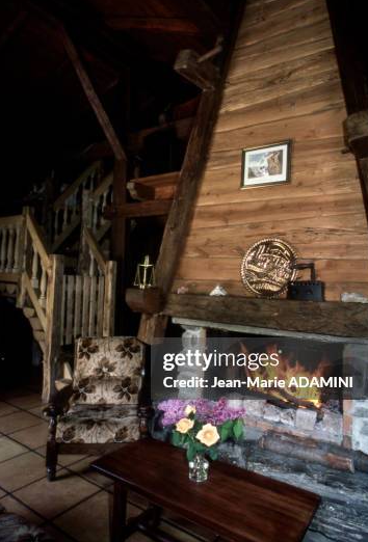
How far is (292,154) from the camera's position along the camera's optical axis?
2.95 meters

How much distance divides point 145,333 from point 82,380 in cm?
76

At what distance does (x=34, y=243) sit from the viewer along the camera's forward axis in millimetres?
5208

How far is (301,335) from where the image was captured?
269 cm

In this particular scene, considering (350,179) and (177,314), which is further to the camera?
(177,314)

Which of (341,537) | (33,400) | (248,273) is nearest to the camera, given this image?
(341,537)

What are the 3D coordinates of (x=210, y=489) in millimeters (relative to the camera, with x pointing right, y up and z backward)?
(152, -1239, -1996)

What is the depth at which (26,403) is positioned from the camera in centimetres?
477

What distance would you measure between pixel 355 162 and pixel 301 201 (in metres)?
0.48

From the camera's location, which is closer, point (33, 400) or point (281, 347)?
point (281, 347)

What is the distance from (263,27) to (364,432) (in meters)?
3.70

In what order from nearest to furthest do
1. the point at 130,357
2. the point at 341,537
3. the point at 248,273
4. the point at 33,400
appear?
the point at 341,537 < the point at 248,273 < the point at 130,357 < the point at 33,400

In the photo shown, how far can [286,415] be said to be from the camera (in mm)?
2922

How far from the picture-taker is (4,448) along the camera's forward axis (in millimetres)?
3555

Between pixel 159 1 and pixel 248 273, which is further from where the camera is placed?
pixel 159 1

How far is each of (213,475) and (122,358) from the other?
175 cm

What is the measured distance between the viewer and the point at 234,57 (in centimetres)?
350

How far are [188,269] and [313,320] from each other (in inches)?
55.4

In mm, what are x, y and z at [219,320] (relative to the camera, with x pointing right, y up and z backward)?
(311, -425, -3000)

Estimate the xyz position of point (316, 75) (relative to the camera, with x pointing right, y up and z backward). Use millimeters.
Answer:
(1130, 1671, -2885)

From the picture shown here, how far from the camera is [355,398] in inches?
101

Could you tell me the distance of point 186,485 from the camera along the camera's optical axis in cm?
203

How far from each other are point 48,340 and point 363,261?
404 centimetres
